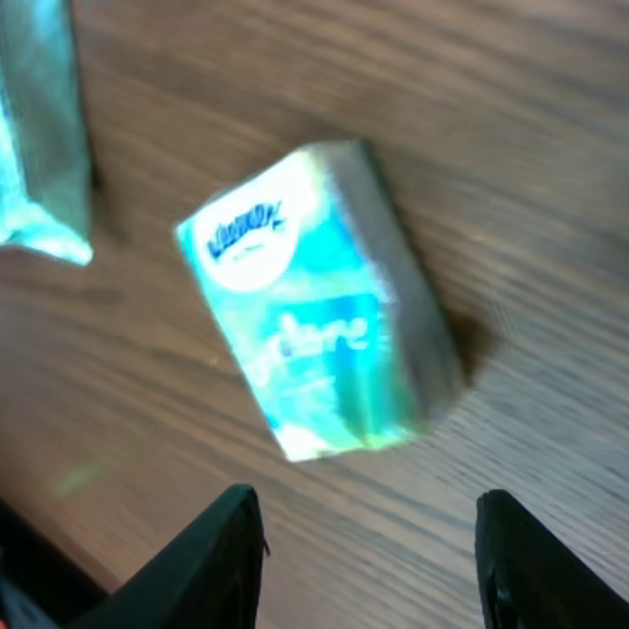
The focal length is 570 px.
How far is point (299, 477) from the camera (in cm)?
20.1
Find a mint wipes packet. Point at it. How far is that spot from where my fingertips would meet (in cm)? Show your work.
Where the fingertips would meet: pixel (371, 520), depth ~ 9.5 cm
Mint wipes packet: pixel (320, 303), depth ~ 13.1 cm
Ahead = object depth - fingertip depth = 13.1 - 9.5 = 3.6 cm
Right of the fingertips ~ -1.2 cm
Down from the fingertips ~ -3.7 cm
Total distance = sqrt(ahead**2 + right**2 + down**2) = sqrt(3.6**2 + (-1.2)**2 + (-3.7)**2) = 5.3 cm
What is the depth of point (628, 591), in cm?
15.0
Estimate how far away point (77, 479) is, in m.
0.29
